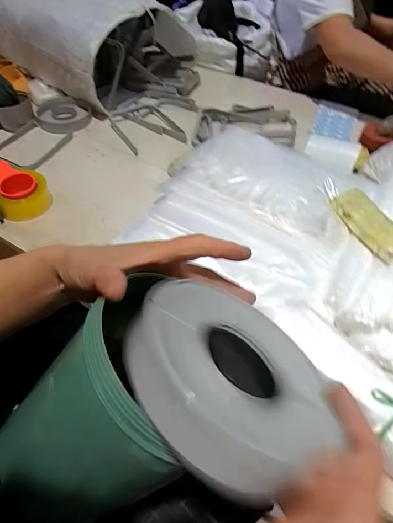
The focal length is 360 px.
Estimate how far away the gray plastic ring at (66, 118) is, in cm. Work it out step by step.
Endpoints: (35, 115), (91, 115)
Actual size ≈ 16.4 cm
Size in pixels = 91 - 35 = 56 px
Distance = focal length · actual size / size in pixels = 360 · 16.4 / 56 = 105.4 cm
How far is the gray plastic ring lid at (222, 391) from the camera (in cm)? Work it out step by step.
Endpoints: (152, 286), (297, 478)
Actual size ≈ 17.2 cm
Size in pixels = √((297 - 152)² + (478 - 286)²) = 241 px
Distance = focal length · actual size / size in pixels = 360 · 17.2 / 241 = 25.7 cm
